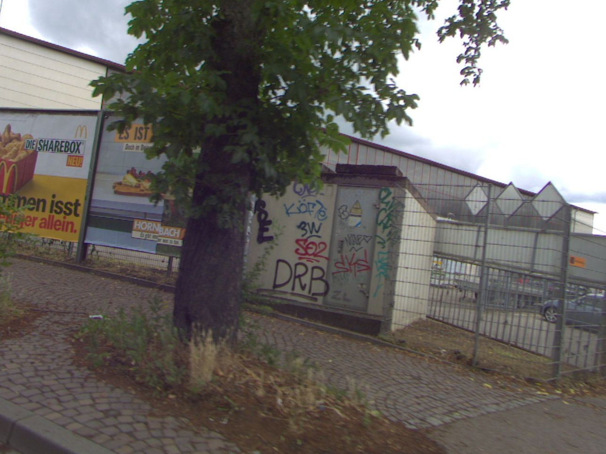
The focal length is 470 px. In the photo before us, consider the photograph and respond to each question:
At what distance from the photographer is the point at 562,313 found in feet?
20.7

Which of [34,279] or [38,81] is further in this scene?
[38,81]

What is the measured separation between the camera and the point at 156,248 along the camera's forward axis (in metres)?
8.55

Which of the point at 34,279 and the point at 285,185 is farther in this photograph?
the point at 34,279

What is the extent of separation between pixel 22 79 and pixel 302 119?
78.1 feet

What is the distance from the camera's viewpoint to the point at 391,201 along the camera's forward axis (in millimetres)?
7910

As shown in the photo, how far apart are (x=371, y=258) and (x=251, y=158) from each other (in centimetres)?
421

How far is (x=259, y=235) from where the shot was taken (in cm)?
874

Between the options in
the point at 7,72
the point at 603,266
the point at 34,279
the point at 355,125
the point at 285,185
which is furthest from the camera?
the point at 7,72

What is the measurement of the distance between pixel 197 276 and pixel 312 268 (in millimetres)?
4440

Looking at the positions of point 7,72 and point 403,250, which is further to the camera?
point 7,72

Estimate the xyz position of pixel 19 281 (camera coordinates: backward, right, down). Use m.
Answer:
(-7.09, -4.39, 0.82)

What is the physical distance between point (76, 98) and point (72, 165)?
1676 centimetres

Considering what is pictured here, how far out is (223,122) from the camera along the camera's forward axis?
3938 mm

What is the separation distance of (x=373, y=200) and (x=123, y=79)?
5353mm

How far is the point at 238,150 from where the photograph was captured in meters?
3.62

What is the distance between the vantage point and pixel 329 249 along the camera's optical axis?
8.22 metres

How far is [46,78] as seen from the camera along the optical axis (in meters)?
23.1

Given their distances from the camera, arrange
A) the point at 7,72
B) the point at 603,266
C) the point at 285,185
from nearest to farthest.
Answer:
the point at 285,185 < the point at 603,266 < the point at 7,72

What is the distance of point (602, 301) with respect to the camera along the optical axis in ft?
24.2

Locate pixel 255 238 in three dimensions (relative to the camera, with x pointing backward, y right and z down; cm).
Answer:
(-883, -90, 20)

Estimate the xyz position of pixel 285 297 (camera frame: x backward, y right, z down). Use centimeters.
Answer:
(-842, -31, 122)

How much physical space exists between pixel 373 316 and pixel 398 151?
96.1 feet
